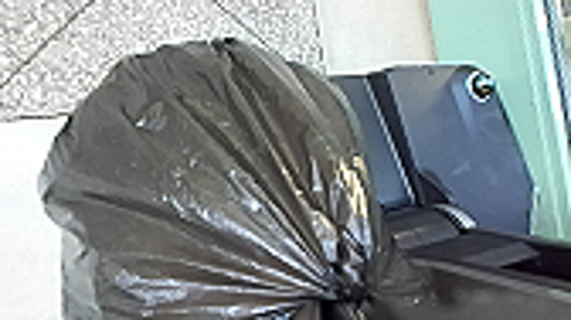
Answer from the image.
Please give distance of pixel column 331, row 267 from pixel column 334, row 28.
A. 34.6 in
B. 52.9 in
A
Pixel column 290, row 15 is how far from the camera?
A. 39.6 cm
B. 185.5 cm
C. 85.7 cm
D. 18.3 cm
C
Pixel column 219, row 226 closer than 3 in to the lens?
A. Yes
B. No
B
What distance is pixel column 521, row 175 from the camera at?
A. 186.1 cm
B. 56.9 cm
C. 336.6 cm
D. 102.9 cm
B
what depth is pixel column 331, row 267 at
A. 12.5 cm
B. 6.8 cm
A
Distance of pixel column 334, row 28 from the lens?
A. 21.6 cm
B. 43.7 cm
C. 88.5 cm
C
